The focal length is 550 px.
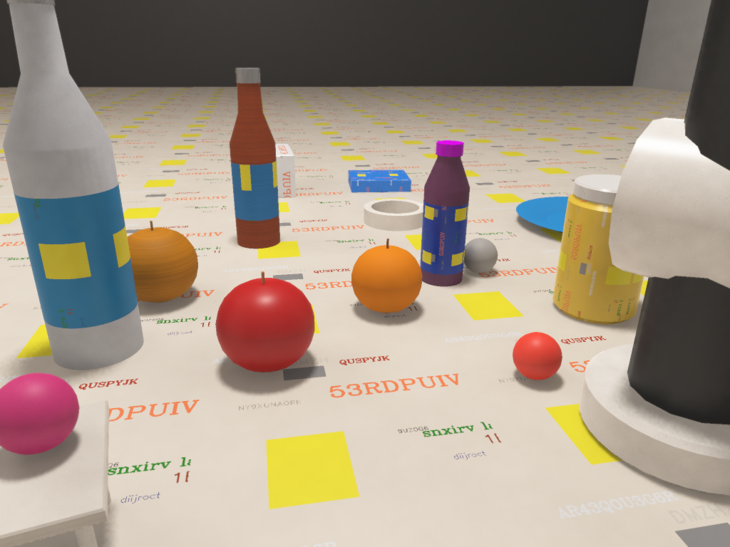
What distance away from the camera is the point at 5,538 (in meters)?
0.233

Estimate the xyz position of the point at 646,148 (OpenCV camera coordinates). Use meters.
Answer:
(0.173, -0.077, 0.338)

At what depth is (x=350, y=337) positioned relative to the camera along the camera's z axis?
20.80 inches

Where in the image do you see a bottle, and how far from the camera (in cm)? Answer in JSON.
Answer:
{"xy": [68, 202], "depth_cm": 41.9}

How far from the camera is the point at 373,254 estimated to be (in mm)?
555

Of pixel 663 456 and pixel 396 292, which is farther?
pixel 396 292

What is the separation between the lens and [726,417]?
1.163 feet

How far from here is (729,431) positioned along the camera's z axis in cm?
35.0

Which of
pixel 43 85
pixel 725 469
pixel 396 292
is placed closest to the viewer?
pixel 725 469

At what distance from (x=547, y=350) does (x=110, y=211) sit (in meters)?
0.371

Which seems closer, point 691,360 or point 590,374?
point 691,360

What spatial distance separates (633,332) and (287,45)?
11.443 ft

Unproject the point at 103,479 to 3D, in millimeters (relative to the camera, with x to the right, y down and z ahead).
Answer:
(-125, 99, 263)

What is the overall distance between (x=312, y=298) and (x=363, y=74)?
341.8 centimetres

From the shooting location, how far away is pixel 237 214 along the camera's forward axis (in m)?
0.750

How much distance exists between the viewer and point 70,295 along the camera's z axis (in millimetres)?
445

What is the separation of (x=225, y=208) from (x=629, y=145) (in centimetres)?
122.6

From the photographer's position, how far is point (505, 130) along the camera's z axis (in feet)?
6.084
